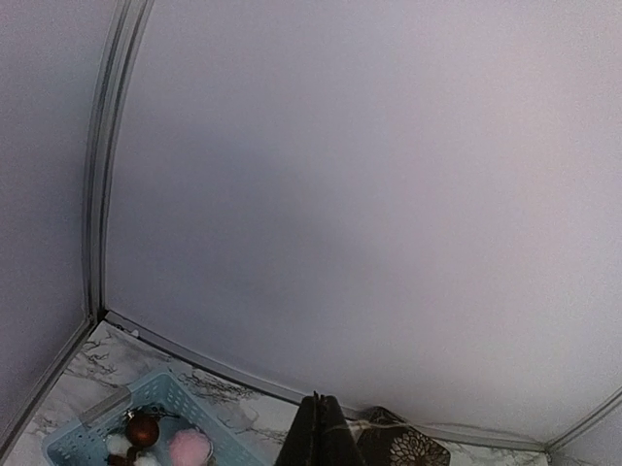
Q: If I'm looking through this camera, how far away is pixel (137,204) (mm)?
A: 407 mm
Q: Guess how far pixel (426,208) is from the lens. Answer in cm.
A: 37 cm
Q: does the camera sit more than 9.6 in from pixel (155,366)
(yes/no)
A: yes
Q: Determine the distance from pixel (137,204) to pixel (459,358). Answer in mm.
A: 554 mm
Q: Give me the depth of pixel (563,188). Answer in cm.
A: 34 cm
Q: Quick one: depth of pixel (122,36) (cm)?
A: 28 cm
